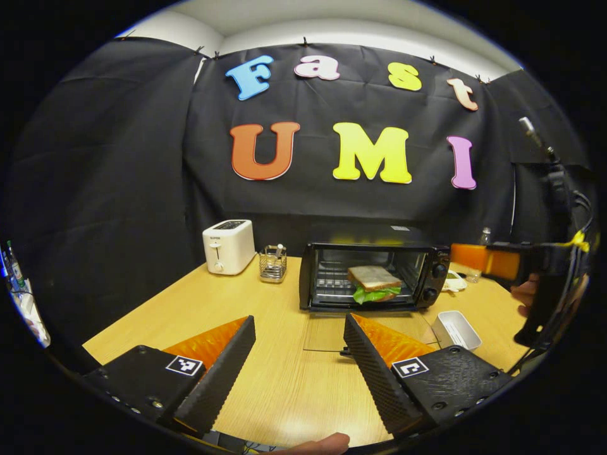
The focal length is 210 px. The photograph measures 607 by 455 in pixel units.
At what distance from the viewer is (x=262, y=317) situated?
40.4 cm

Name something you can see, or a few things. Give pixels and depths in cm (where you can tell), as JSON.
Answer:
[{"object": "white tray", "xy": [456, 328], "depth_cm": 28.4}, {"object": "bench", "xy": [275, 385]}, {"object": "electric oven", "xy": [370, 265]}, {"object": "toaster", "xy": [228, 246], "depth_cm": 55.3}, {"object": "glass door", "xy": [326, 333]}]

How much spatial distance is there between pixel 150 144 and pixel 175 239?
1.611 feet

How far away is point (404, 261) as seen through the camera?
0.484 metres

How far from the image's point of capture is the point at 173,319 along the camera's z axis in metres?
0.338

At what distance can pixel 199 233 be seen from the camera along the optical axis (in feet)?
2.857

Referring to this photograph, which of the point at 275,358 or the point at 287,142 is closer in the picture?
the point at 275,358

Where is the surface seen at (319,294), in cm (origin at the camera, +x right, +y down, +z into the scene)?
(3.7, 17.3, 43.7)

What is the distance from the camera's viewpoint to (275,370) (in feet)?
0.828

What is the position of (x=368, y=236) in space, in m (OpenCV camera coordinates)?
(0.146, 0.022, 0.440)

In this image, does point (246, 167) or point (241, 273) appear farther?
point (246, 167)

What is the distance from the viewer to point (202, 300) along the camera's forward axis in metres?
0.437

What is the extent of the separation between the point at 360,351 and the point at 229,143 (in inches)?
35.92

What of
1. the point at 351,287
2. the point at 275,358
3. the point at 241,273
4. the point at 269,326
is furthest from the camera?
the point at 241,273

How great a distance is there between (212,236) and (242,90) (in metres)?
0.789

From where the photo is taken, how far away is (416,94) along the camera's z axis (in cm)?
66.2

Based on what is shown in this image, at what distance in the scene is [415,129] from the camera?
2.284 ft

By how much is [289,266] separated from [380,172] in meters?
0.539
